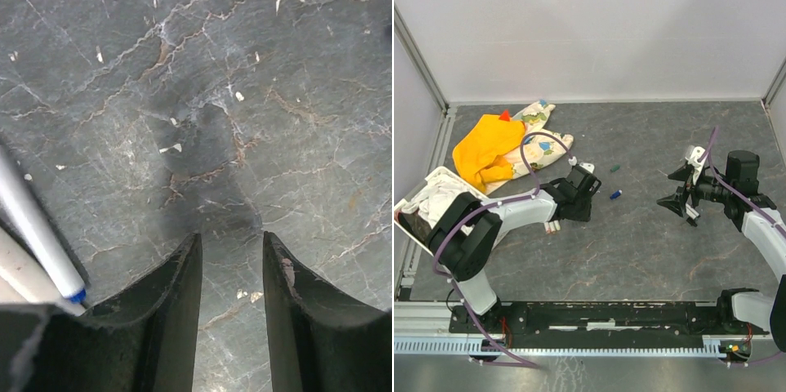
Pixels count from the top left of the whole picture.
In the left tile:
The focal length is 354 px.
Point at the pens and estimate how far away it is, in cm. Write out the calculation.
Location: (7, 204)
Edge pixels: (7, 215), (35, 196)
Size in pixels = sqrt((35 - 7)^2 + (215 - 196)^2) = 34 px
True size ≈ 1.3 cm
Distance from the camera = focal length * true size / size in pixels = 354 * 1.3 / 34 = 13.5 cm
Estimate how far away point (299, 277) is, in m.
0.096
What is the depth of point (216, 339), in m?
0.173
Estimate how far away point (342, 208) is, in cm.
15.7
